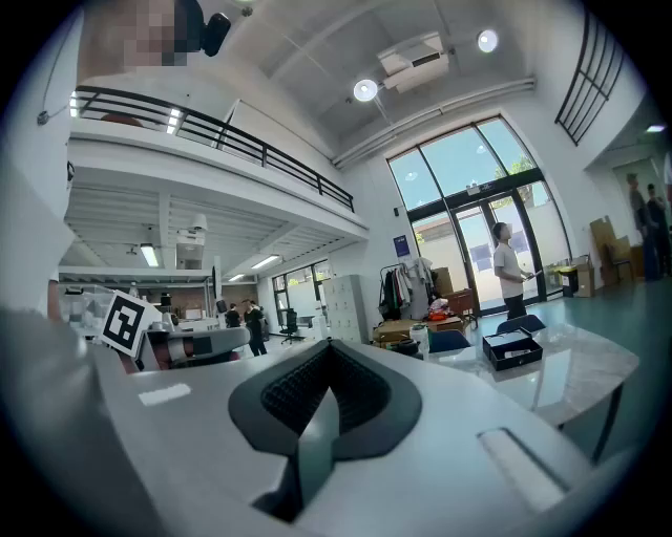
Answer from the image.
**Question:** How long would a straight line from the point at x=212, y=177 to the point at x=345, y=119 be, in m? Tell me briefly.
**Answer:** Roughly 4.12 metres in a straight line.

**Question:** From the camera, how far is the point at x=308, y=149, in m? Tell me briefly.
**Answer:** Around 3.22 metres.

**Question:** what is distance of the point at x=212, y=177 to the camera
Report lengths in m. Answer in a sentence.
**Answer:** It's about 1.22 metres away.

